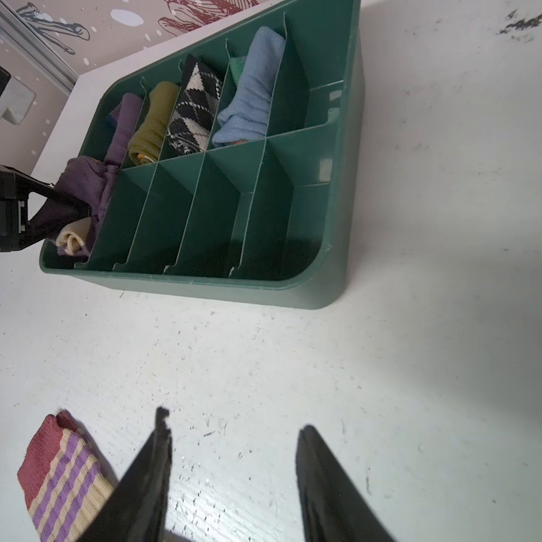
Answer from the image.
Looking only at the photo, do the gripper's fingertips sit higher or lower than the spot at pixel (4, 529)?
Higher.
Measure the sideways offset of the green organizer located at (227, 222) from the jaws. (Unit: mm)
left by 2
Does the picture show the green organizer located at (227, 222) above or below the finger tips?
Above.
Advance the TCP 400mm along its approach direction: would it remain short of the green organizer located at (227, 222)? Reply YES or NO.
NO.
